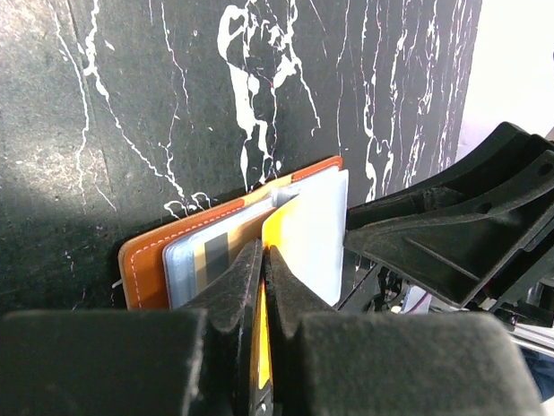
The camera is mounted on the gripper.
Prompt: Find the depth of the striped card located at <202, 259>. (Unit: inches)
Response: 5.2 inches

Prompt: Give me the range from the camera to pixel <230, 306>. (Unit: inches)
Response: 3.4 inches

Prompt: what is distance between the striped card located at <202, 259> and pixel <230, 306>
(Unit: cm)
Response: 5.0 centimetres

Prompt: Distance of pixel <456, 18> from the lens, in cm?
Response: 41.0 centimetres

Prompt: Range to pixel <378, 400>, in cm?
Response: 3.0 centimetres

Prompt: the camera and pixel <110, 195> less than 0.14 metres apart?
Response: Yes

